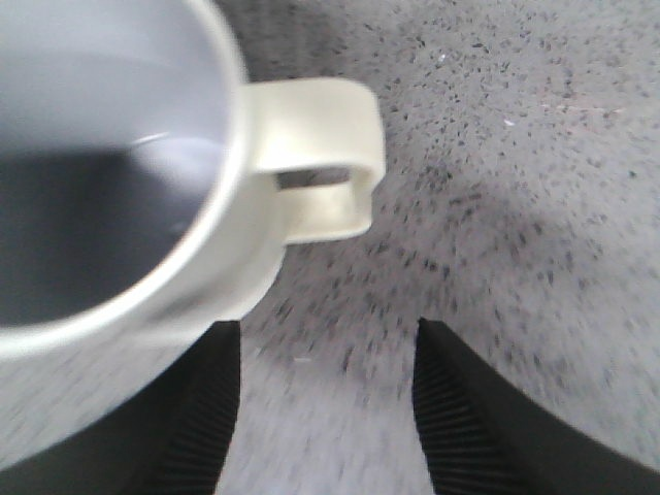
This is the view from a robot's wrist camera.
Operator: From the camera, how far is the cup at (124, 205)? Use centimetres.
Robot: 17.8 centimetres
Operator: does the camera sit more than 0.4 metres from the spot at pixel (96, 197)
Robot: no
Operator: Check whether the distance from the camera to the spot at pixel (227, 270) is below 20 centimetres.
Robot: yes
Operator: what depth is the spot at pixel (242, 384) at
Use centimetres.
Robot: 10.0 centimetres
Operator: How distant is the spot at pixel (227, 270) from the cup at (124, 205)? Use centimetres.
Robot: 6.7 centimetres
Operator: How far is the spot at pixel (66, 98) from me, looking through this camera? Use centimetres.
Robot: 15.5 centimetres
